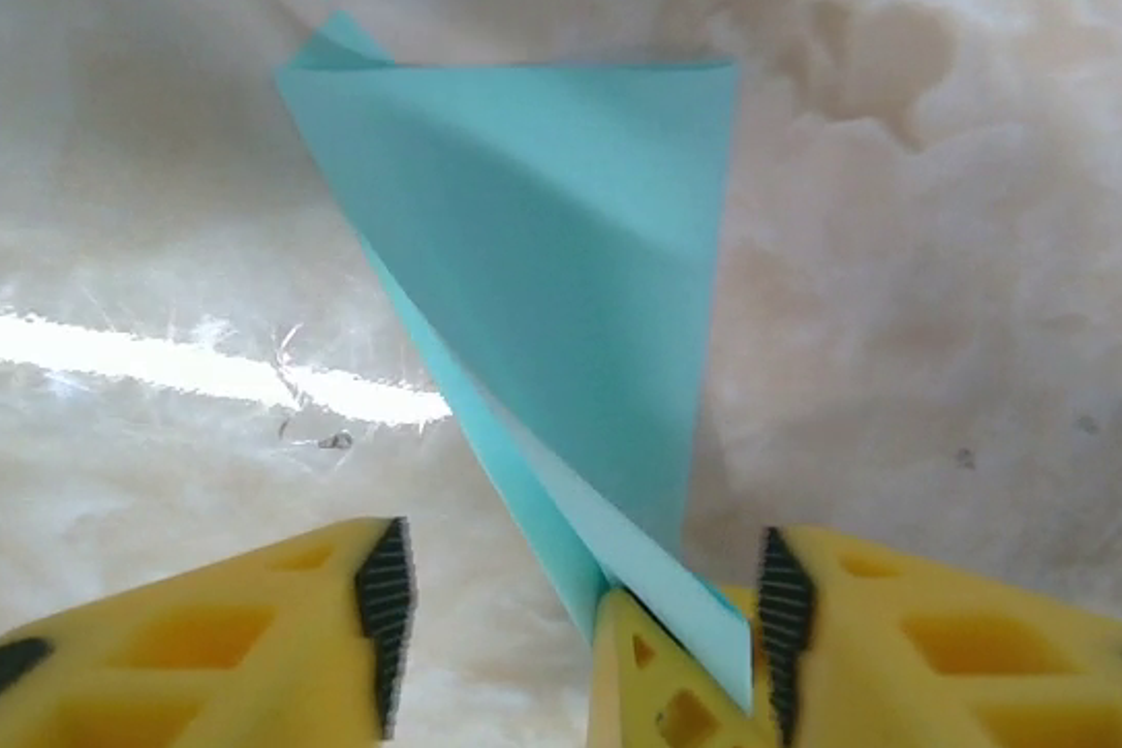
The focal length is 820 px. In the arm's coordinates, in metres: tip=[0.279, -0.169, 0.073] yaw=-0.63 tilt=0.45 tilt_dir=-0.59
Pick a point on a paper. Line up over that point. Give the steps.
Paper: pixel (532, 205)
Where the gripper would land: (434, 326)
Offset right in the picture ~ 0.019 m
Offset up in the picture ~ 0.020 m
Picture right, in the arm's axes = (cos(yaw), sin(yaw)) = (cos(-0.63), sin(-0.63)) = (0.808, -0.589)
Picture up, in the arm's axes = (-sin(yaw), cos(yaw)) = (0.589, 0.808)
Move = offset right * picture right + offset up * picture up = 0.019 * (0.808, -0.589) + 0.020 * (0.589, 0.808) = (0.027, 0.005) m
Goal = tip + move = (0.279, -0.169) + (0.027, 0.005) = (0.306, -0.164) m
Distance to move = sqrt(0.027**2 + 0.005**2) = 0.027 m
Lined up already (within 0.02 m)? 0.027 >= 0.02, so no
